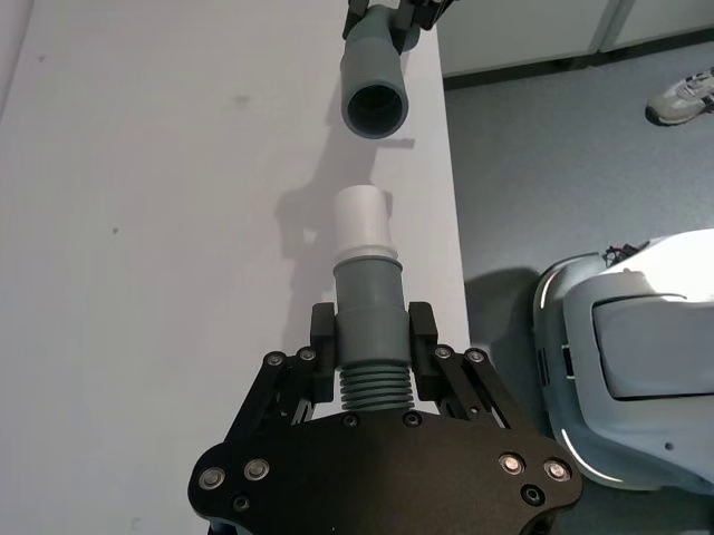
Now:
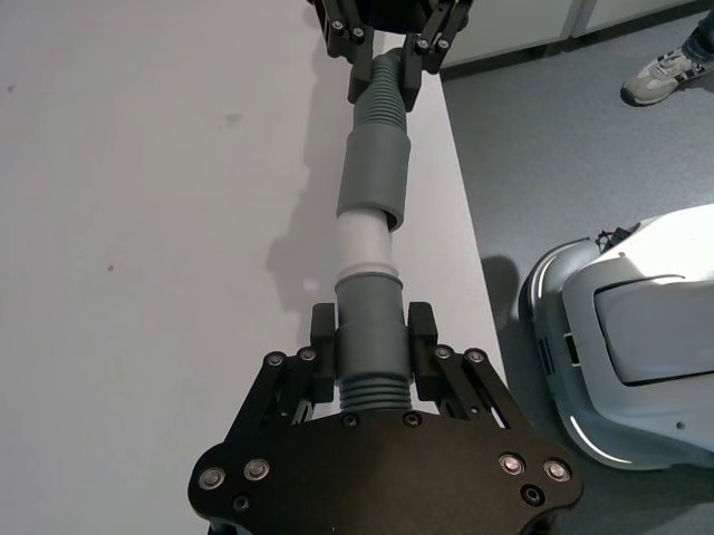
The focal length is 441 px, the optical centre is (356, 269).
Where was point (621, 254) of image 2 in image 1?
[625, 270]
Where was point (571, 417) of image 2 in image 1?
[563, 430]
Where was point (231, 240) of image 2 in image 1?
[226, 213]
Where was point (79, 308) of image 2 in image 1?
[80, 265]
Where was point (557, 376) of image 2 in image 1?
[551, 387]
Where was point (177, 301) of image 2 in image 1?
[170, 266]
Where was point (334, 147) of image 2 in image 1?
[332, 134]
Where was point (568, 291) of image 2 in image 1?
[568, 303]
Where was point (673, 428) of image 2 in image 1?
[662, 448]
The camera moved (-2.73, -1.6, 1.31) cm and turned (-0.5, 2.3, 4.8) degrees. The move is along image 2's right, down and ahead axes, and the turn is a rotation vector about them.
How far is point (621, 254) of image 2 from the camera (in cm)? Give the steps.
In image 1: (625, 270)
Lens distortion: small
Without the rotation = (625, 270) rotated by (0.5, -2.3, -4.8) degrees = (600, 245)
Disparity in x = 600 - 621 = -21 px
Pixels from centre = 600 - 356 = 244 px
Depth = (focal length × move right - pixels from centre × move ahead) / disparity = (441 × (-2.73) - 244 × 1.31) / (-21) = (-1203.93 - 319.64) / (-21) = -1523.57 / (-21) = 72.6 cm
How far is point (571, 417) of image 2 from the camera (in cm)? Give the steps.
In image 1: (563, 430)
Lens distortion: small
Without the rotation = (563, 430) rotated by (0.5, -2.3, -4.8) degrees = (553, 406)
Disparity in x = 553 - 571 = -18 px
Pixels from centre = 553 - 356 = 197 px
Depth = (focal length × move right - pixels from centre × move ahead) / disparity = (441 × (-2.73) - 197 × 1.31) / (-18) = (-1203.93 - 258.07) / (-18) = -1462 / (-18) = 81.2 cm
